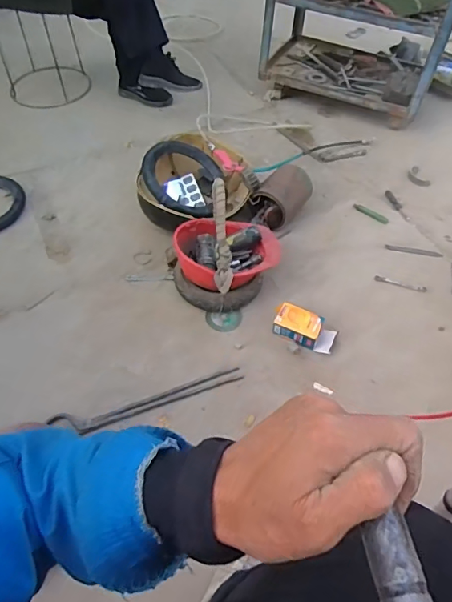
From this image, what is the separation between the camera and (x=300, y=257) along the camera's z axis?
1359 mm

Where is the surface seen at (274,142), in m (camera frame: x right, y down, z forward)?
(0.190, -0.627, 1.786)

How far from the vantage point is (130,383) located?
116.0cm

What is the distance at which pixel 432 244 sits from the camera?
1.40 metres

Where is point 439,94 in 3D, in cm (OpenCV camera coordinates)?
(96.3, -93.9, 204.5)

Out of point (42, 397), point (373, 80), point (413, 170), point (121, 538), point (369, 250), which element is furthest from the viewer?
point (373, 80)

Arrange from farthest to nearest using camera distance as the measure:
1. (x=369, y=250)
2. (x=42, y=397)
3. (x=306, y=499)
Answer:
(x=369, y=250), (x=42, y=397), (x=306, y=499)

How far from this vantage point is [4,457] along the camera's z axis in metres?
0.36

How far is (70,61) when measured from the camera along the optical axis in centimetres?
179.7

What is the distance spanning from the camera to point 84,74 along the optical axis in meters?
1.89

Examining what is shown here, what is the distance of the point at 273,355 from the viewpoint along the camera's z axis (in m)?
1.16

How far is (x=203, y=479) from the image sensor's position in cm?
28.5

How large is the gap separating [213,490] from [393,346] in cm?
93.8

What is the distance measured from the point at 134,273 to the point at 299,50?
1330 millimetres

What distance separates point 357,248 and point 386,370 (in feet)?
1.40

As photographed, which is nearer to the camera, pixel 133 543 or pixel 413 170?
pixel 133 543

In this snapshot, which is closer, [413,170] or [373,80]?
[413,170]

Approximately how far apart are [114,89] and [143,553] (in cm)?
201.8

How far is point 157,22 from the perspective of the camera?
1594mm

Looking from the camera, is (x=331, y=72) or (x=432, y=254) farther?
(x=331, y=72)

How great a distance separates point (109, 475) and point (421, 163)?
1.69m

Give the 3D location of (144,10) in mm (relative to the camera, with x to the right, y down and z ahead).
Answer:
(-290, -1040, 1576)

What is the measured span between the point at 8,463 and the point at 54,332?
94.0 cm
